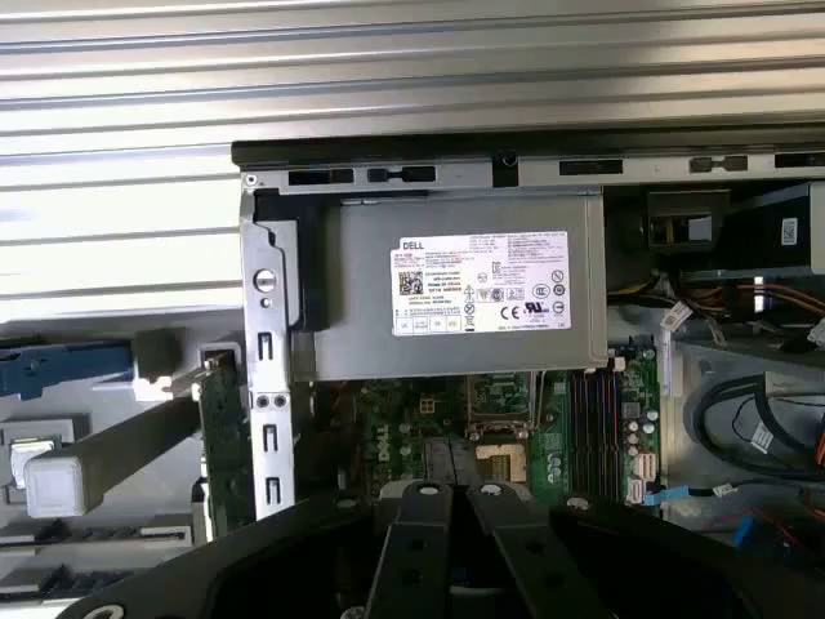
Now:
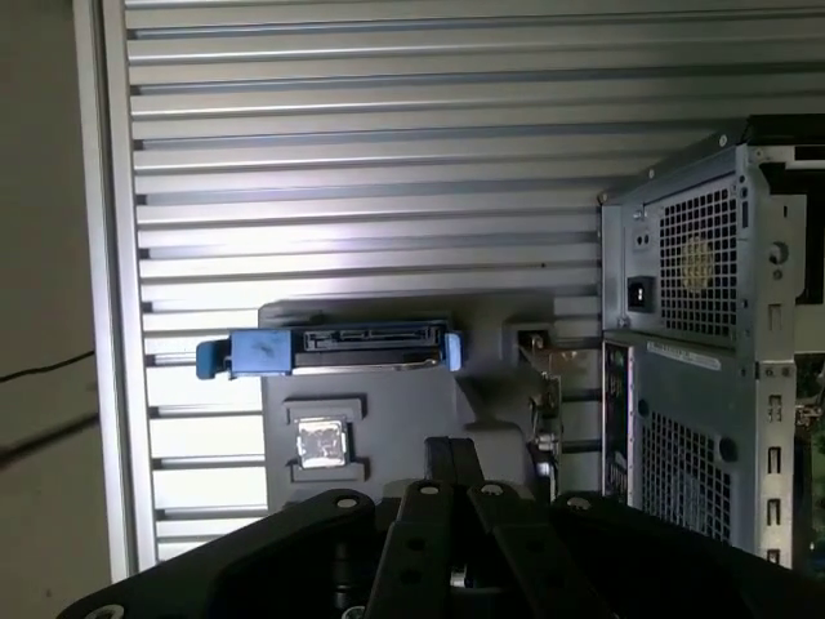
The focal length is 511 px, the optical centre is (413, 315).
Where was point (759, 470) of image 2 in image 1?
[258, 499]
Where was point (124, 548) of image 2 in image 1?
out of view
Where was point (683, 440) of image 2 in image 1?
hidden
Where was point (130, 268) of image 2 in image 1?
out of view
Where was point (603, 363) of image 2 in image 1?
hidden
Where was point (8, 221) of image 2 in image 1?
out of view
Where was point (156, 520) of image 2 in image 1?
out of view
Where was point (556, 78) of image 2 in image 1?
[267, 95]
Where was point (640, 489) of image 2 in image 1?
hidden
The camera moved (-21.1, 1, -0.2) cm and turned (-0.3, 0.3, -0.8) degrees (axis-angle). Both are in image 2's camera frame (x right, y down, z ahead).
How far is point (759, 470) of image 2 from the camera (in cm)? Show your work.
In image 1: (258, 499)
Lens distortion: small
With the camera's turn undone = (258, 499) rotated by (0.3, -0.3, 0.8) degrees = (253, 494)
Disparity in x = 253 - 759 = -506 px
Pixels from centre = 253 - 413 = -160 px
Depth = (focal length · move right - pixels from centre · move ahead) / disparity = (511 · (-21.1) - (-160) · (-0.2)) / (-506) = (-10782.1 - 32) / (-506) = -10814.1 / (-506) = 21.4 cm
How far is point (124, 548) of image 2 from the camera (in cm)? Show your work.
In image 1: out of view, so can't triangulate
Depth by eye ≈ 38.4 cm
